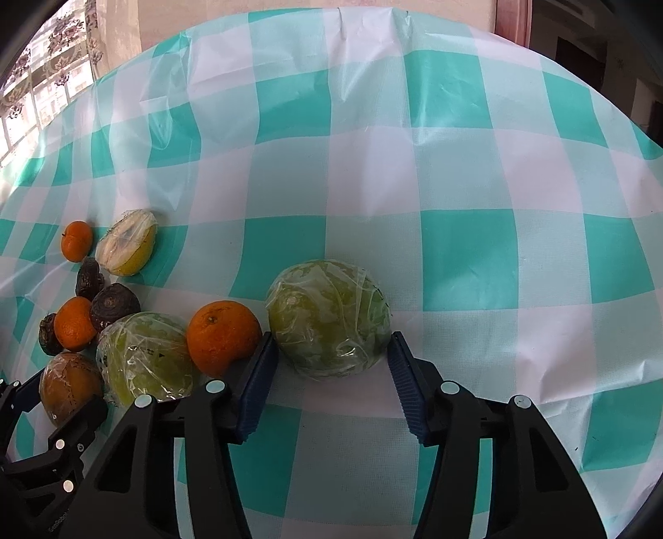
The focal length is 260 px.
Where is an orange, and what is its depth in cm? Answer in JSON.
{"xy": [223, 336], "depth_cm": 10.2}
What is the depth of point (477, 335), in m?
0.117
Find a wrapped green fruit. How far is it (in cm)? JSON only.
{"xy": [329, 317], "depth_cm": 9.7}
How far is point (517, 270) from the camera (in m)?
0.116
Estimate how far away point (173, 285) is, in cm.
15.4
